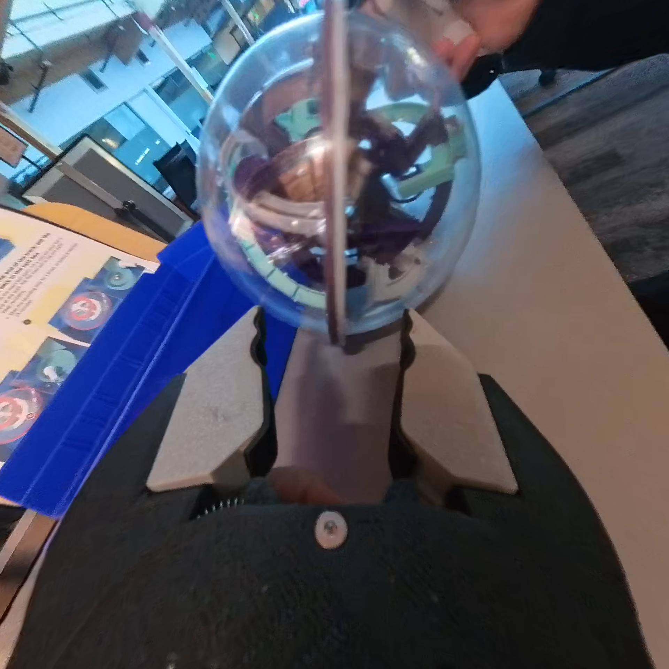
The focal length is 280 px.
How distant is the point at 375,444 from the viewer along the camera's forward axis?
0.543ft

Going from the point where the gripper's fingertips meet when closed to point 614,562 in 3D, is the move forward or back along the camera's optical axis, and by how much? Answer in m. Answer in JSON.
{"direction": "back", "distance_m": 0.103}

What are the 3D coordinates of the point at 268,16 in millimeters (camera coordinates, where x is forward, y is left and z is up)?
(4936, 1155, 5585)

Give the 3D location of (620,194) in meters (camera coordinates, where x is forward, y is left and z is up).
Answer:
(0.946, -0.962, 0.473)

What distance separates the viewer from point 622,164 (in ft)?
3.279

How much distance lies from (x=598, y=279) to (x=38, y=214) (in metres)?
0.591

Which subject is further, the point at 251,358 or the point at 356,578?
the point at 251,358

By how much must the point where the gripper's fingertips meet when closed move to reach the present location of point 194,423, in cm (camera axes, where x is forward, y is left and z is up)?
(-7.9, 3.6, -3.8)

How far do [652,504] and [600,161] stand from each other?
58.64 inches

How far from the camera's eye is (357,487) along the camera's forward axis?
0.519ft

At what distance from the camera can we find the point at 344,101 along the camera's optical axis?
0.085m

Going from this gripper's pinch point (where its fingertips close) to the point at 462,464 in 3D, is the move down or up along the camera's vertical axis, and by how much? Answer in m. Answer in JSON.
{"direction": "down", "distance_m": 0.045}

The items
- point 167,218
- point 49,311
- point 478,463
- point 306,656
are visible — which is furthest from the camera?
point 167,218

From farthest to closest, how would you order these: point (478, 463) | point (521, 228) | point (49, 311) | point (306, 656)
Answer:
point (49, 311)
point (521, 228)
point (478, 463)
point (306, 656)

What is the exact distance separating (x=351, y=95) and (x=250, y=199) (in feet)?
0.167

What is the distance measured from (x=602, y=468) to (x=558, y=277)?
0.097m

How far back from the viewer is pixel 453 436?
2.78 inches

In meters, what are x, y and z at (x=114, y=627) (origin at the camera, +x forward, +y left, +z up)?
(0.040, 0.031, -0.041)

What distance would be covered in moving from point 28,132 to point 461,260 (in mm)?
6783

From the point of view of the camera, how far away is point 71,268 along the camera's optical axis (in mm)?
359

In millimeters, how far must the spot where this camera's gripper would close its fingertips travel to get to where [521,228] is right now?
139

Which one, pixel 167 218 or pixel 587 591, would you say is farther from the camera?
pixel 167 218

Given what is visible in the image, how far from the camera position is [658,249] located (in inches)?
31.52

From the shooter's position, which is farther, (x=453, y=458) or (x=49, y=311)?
(x=49, y=311)

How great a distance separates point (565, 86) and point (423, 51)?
6.656 ft

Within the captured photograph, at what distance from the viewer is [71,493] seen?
25.9 centimetres

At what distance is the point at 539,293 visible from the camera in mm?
155
